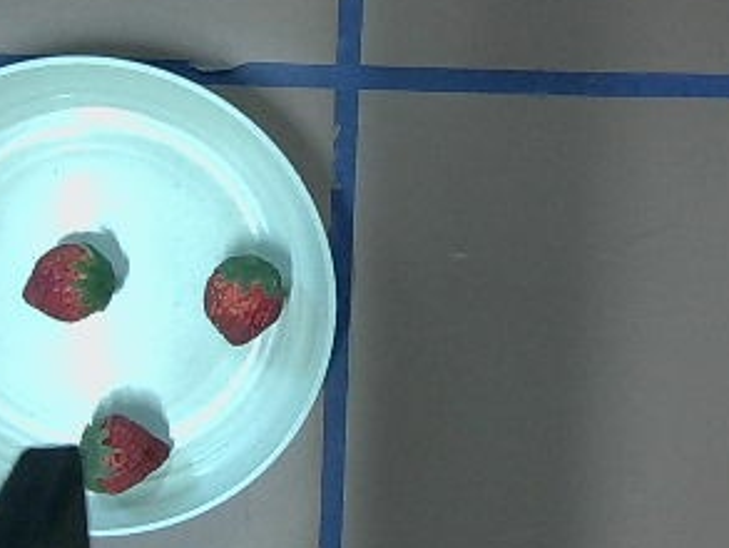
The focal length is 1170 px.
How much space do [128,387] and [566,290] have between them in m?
0.188

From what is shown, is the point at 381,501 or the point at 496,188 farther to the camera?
the point at 381,501

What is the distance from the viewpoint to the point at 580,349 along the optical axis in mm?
499

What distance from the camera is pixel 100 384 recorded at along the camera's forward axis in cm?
49.1

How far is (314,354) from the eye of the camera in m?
0.478

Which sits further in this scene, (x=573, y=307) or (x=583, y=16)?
(x=573, y=307)

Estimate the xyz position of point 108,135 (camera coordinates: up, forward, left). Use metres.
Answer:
(0.055, 0.462, 0.102)

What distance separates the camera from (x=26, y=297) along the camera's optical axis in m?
0.467

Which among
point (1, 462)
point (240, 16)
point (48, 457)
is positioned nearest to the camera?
point (48, 457)

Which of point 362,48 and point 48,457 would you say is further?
point 362,48

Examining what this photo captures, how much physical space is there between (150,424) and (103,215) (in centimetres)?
9.2

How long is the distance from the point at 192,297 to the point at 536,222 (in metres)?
0.146

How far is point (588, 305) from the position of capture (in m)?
0.494

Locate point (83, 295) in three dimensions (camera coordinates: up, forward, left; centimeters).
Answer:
(-0.8, 45.5, 11.0)

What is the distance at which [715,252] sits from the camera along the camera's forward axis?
490 mm

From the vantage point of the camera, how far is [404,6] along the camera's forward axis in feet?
1.512

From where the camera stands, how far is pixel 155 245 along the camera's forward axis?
0.477 metres

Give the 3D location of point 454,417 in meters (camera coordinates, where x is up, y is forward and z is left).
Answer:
(-0.061, 0.505, -0.038)

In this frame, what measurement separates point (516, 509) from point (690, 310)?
0.376ft

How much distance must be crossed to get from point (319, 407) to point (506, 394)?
0.080 meters

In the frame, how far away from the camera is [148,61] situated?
0.464 metres

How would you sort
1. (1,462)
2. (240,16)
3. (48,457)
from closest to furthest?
(48,457) < (240,16) < (1,462)

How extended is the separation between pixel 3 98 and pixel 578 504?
0.296 meters
